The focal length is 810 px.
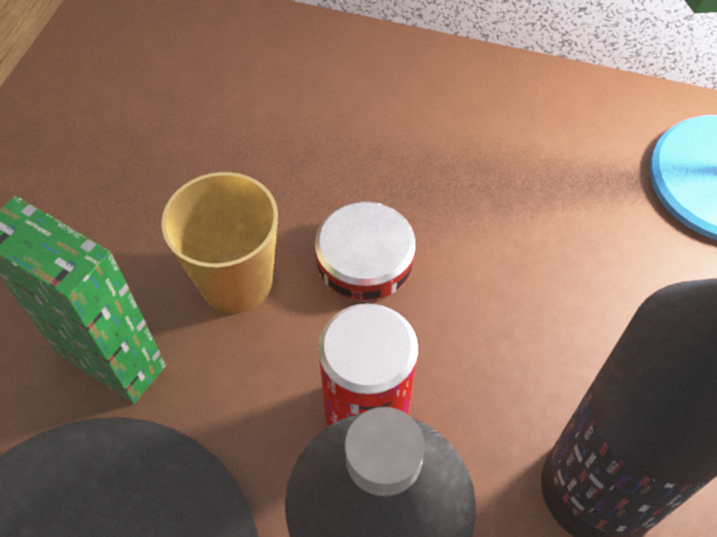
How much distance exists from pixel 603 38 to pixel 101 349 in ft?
1.865

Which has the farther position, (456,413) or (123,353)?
(456,413)

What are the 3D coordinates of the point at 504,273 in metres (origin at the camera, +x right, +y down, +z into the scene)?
(0.127, 0.004, 0.709)

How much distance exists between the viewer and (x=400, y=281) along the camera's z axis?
68.5 cm

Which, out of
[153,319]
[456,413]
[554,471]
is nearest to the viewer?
[554,471]

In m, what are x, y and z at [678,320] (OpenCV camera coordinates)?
(0.153, 0.025, 0.389)

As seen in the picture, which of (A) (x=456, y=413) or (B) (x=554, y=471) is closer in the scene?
(B) (x=554, y=471)

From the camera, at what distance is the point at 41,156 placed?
778 millimetres

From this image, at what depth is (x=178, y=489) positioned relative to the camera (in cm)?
60.1

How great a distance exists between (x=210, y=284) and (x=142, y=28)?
0.378m

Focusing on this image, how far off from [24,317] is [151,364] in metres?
0.133

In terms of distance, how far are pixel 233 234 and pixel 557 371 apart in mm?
294

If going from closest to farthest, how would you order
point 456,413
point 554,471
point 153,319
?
point 554,471, point 456,413, point 153,319

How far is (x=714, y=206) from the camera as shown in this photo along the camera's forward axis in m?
0.724

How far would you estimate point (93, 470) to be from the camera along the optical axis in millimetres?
610

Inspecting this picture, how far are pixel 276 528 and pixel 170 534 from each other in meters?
0.076

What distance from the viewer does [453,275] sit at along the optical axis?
2.323ft

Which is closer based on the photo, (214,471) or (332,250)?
(214,471)

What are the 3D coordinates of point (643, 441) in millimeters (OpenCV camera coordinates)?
(151, 92, 431)

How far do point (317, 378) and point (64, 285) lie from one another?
0.751 feet

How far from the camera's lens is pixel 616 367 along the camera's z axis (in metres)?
0.434

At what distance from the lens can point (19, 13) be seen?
6.048 ft

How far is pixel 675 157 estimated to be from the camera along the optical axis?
0.754m
